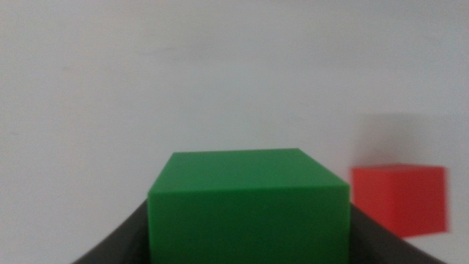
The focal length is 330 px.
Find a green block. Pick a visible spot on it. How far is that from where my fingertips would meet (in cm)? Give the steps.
Where the fingertips would meet: pixel (248, 213), depth ~ 11.9 cm
Green block: pixel (250, 206), depth ~ 8.8 cm
Ahead = object depth - fingertip depth = 8.8 - 11.9 = -3.1 cm
Right of the fingertips ~ -0.1 cm
Down from the fingertips ~ -0.9 cm
Total distance = sqrt(ahead**2 + right**2 + down**2) = sqrt((-3.1)**2 + (-0.1)**2 + (-0.9)**2) = 3.2 cm
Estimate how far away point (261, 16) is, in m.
0.281
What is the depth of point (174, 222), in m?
0.086
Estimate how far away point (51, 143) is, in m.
0.241
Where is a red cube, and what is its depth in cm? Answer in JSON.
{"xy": [399, 190], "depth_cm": 22.7}
